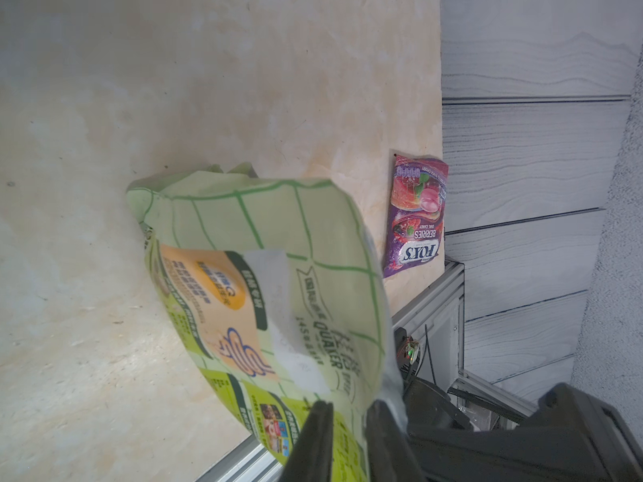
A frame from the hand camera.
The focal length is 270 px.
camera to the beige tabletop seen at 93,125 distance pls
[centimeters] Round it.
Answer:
19 cm
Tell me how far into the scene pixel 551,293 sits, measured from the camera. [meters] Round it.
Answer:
0.44 m
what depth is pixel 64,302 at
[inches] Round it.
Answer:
8 in
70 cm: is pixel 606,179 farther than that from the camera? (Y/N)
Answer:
N
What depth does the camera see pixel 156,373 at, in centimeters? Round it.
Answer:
23 cm
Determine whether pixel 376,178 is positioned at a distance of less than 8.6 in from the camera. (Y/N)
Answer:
N
